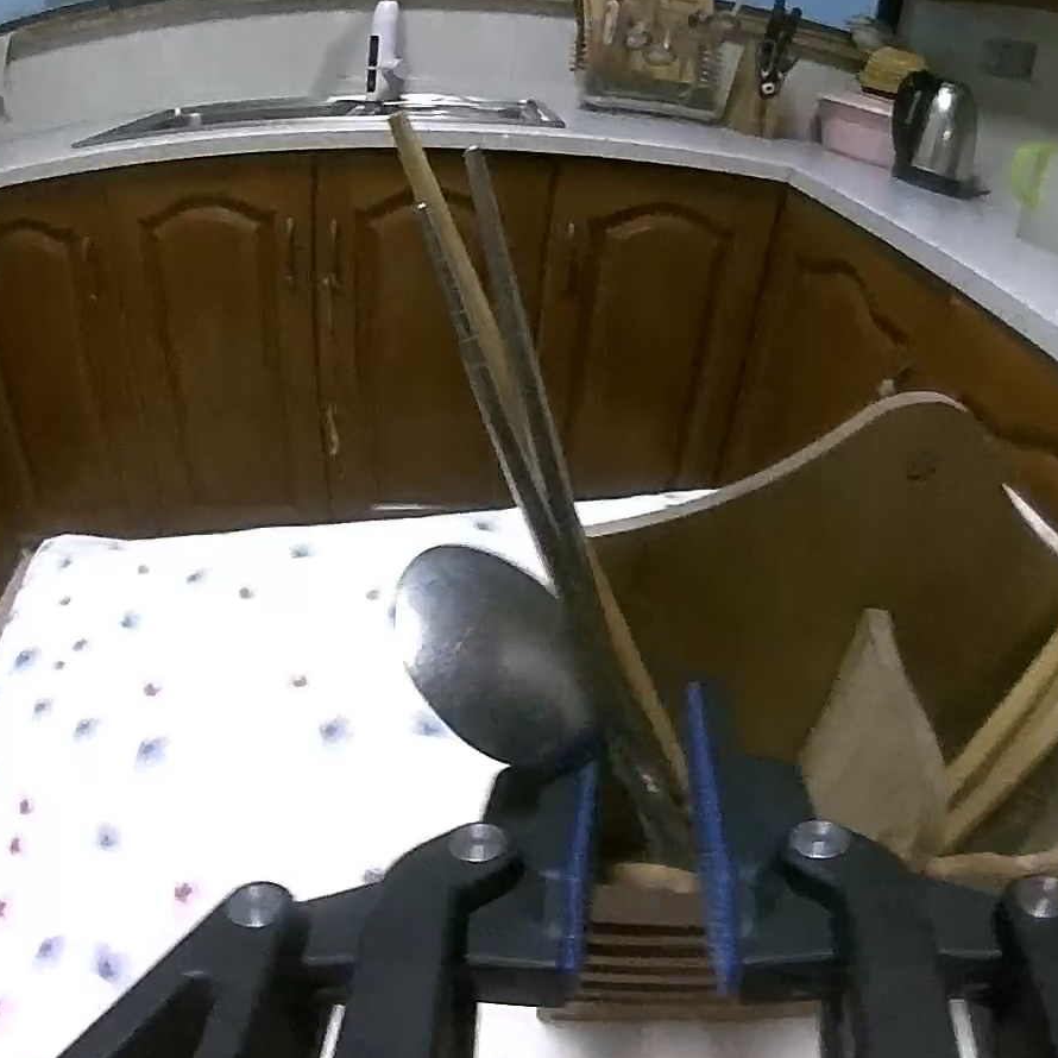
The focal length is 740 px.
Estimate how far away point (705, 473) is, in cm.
131.5
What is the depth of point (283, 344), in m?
0.994
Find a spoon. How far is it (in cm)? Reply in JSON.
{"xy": [483, 636], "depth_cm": 9.5}
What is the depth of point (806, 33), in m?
1.384
